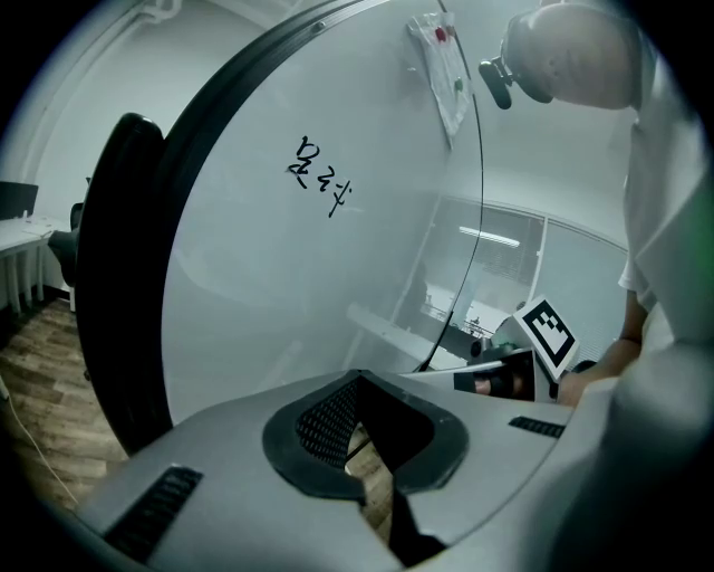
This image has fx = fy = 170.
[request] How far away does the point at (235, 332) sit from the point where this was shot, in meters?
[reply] 0.085 m
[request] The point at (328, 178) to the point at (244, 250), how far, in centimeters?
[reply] 6.6 cm
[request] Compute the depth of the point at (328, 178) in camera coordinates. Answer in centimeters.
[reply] 9.4 cm
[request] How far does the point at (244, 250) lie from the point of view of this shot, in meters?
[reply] 0.075 m
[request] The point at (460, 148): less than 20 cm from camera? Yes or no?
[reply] no
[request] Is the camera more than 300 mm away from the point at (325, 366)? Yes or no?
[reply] no
